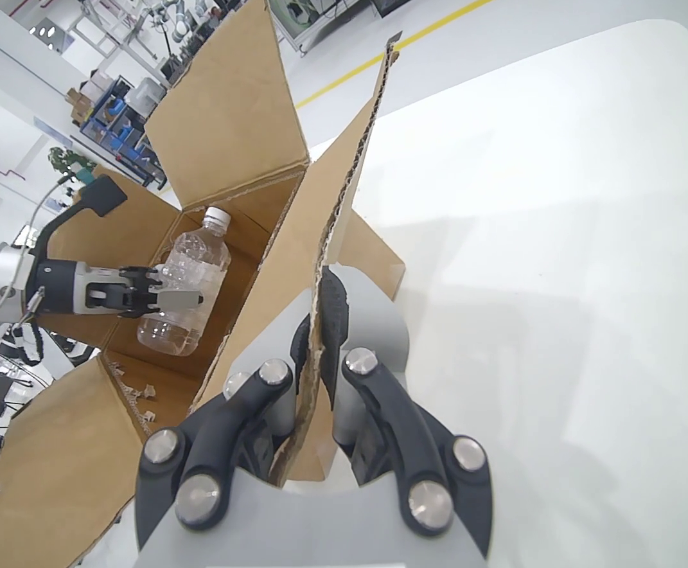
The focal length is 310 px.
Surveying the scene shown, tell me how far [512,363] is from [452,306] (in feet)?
0.235

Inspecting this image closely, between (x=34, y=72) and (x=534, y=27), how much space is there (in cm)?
644.8

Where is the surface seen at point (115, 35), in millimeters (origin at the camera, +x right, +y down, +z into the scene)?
(-3325, -3656, 4054)

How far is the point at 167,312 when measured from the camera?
1.092 feet

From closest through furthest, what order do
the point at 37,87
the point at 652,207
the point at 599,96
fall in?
the point at 652,207, the point at 599,96, the point at 37,87

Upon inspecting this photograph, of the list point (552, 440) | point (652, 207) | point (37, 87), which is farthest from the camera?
point (37, 87)

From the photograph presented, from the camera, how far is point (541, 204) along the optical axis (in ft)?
0.910

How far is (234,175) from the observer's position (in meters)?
0.315

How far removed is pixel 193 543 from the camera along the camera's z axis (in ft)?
0.157

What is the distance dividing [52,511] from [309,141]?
7.635 feet

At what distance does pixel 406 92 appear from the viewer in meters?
1.669

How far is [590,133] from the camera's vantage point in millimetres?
277

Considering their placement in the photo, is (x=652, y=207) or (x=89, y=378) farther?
(x=89, y=378)

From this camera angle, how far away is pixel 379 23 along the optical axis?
2.367 m

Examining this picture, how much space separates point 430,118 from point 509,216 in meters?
0.226

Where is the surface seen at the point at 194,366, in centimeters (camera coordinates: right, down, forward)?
(-23.0, 12.6, 45.5)

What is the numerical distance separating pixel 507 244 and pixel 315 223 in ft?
0.660

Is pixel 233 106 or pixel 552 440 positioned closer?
pixel 552 440

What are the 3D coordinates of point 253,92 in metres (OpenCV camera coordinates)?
(-0.073, -0.153, 0.240)

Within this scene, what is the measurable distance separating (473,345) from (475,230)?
117mm

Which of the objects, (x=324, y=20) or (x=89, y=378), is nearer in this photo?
(x=89, y=378)

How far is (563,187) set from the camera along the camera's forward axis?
0.892 feet

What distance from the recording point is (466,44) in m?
1.553
